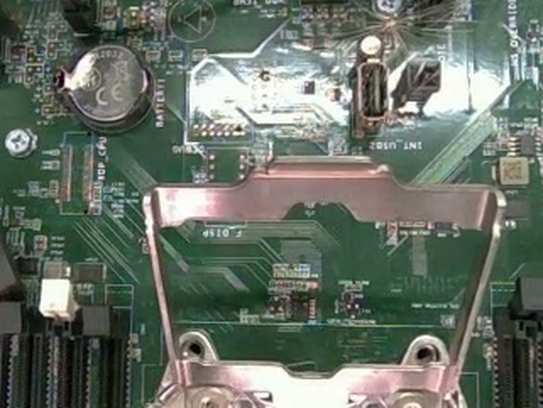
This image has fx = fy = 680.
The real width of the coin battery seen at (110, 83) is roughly 0.9 inches.
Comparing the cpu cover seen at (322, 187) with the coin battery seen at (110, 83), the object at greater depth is the coin battery.
